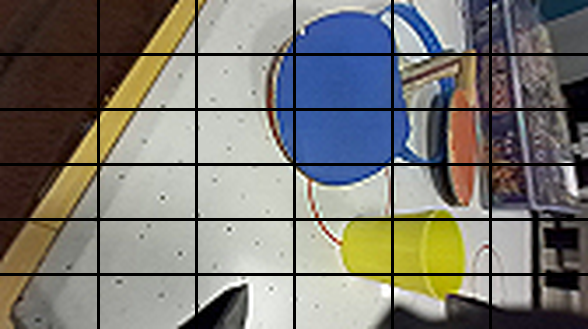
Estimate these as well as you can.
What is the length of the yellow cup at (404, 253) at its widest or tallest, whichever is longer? around 10.7 cm
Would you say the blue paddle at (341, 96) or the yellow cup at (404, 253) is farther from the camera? the blue paddle
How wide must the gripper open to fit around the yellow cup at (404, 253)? around 5.4 cm
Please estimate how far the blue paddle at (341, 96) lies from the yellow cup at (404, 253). around 14.5 cm
